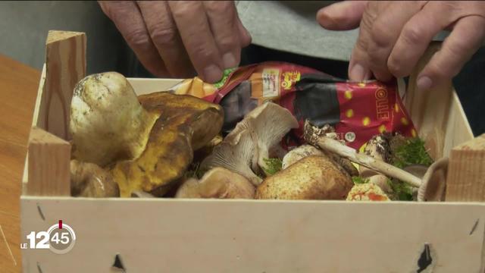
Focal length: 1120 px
Prompt: How much is the width of the boletus mushroom at pixel (139,131)?
Response: It measures about 3.5 inches.

Prompt: What's the end-to-end length of the brown mushroom cap at pixel (307,181)?
Response: It measures roughly 2.3 inches.

Prompt: What is the maximum extent of the red packaging at pixel (308,100)?
Response: 7.1 inches.

Prompt: Using depth, how far is the red packaging at pixel (308,100) from the small mushroom at pixel (384,167)?
Response: Around 4.4 inches, point to point.

Prompt: Estimate the real-world distance between the boletus mushroom at pixel (139,131) and the brown mushroom cap at pixel (307,181).
Response: Looks like 4.6 inches.

Prompt: How long is the small mushroom at pixel (384,167) at its longest point?
Response: It's about 4.0 inches long.

